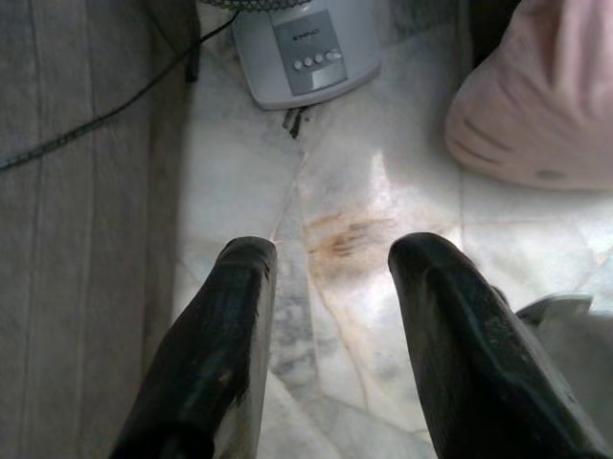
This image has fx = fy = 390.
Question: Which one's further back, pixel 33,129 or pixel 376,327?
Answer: pixel 376,327

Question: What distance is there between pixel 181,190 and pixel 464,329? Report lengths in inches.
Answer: 25.1

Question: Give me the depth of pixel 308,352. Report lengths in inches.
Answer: 24.9

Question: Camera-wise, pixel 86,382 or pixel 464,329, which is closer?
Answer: pixel 464,329

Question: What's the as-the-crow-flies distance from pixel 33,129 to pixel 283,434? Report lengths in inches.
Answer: 20.9

